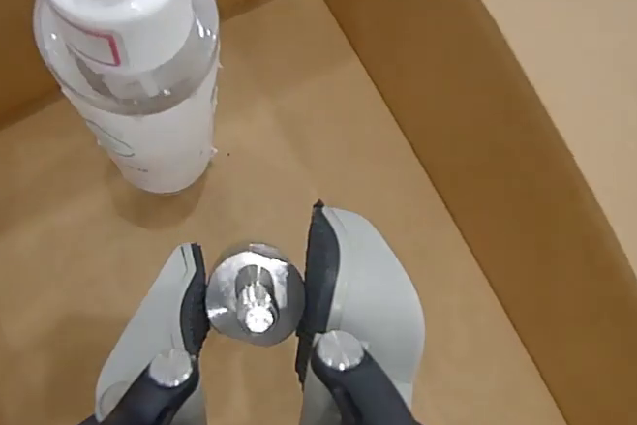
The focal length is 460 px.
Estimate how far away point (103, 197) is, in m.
0.188
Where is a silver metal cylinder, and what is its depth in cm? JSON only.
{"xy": [259, 309], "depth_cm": 11.0}
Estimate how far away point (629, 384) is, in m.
0.162
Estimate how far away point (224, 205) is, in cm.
19.4
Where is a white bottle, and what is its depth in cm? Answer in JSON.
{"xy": [126, 18], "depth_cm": 8.1}
